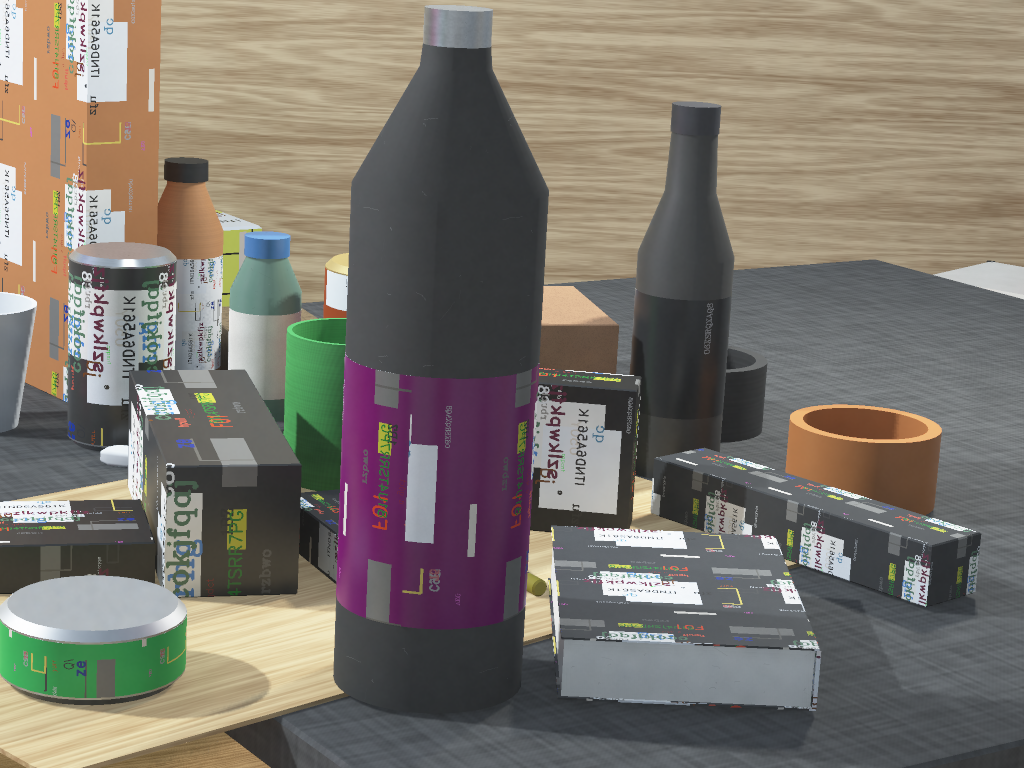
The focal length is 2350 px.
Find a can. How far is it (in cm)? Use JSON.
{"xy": [115, 333], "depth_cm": 143.7}
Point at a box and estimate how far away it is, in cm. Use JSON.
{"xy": [819, 525], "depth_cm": 128.7}
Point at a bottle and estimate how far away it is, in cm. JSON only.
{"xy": [264, 315], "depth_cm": 153.4}
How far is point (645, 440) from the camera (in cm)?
146.3
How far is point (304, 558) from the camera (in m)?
1.266
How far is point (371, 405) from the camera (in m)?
1.036
